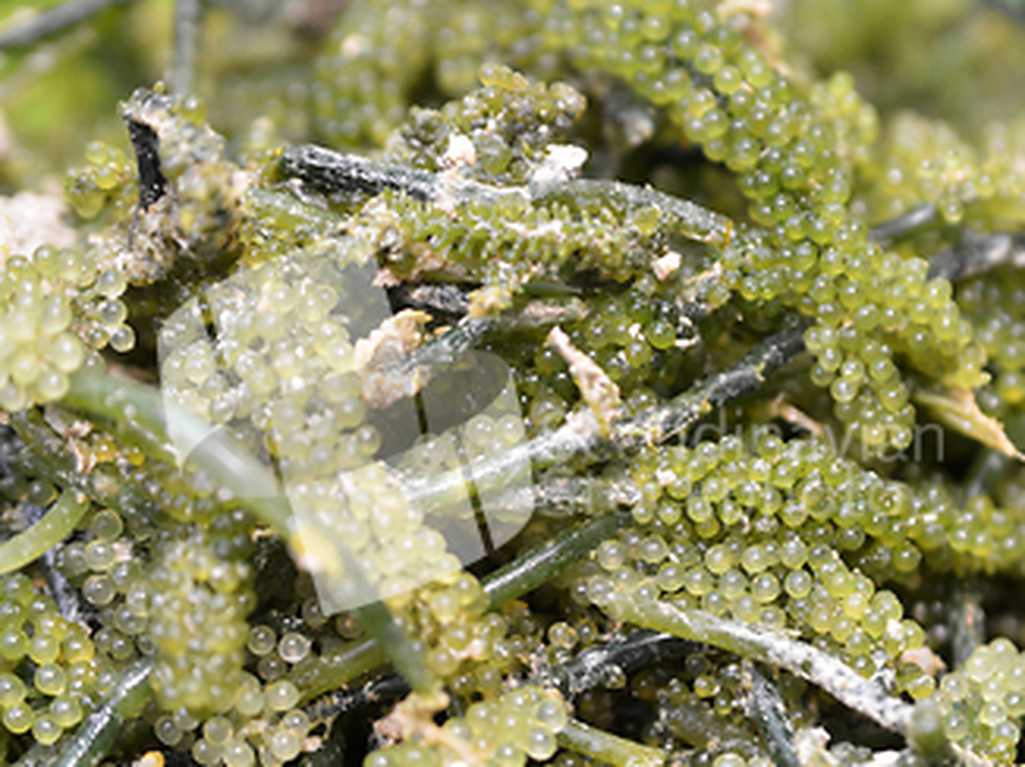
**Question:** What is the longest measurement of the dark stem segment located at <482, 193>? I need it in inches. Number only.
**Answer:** 1.4

